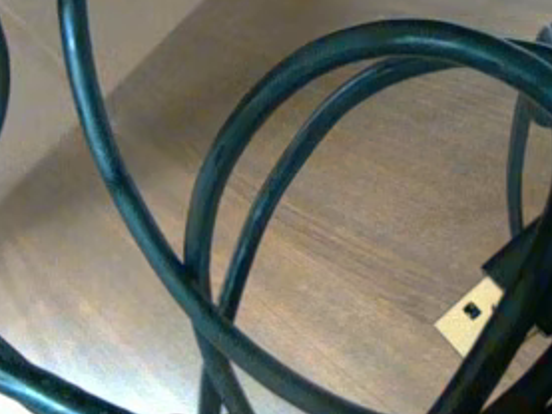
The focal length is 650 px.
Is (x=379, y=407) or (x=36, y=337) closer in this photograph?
(x=379, y=407)

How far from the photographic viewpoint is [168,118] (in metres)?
0.84

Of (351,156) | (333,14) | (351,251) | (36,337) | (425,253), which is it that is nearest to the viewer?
(425,253)

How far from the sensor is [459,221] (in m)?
0.49

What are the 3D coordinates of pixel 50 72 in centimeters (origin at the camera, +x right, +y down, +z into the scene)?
(-29.9, -18.2, 92.9)

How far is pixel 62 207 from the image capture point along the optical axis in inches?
33.29

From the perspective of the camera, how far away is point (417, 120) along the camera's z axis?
23.23 inches

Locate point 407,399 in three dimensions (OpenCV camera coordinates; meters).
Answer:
(0.090, 0.130, 0.430)

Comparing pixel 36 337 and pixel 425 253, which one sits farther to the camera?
pixel 36 337

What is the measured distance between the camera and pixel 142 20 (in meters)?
0.97

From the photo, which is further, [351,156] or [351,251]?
[351,156]

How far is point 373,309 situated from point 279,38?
443mm

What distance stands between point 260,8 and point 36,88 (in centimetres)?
31.9

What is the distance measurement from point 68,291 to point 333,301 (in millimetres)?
339

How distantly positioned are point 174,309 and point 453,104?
318mm

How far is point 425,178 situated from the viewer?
541 mm

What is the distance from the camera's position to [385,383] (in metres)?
0.45

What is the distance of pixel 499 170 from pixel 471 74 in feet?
0.42

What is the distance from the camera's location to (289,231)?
59.3 cm

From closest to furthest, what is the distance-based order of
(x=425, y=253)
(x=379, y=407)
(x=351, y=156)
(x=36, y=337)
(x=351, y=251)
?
(x=379, y=407), (x=425, y=253), (x=351, y=251), (x=351, y=156), (x=36, y=337)

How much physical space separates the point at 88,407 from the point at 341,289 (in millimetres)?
419

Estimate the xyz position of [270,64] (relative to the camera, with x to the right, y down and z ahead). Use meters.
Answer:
(-0.004, -0.171, 0.791)

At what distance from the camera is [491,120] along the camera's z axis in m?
0.54
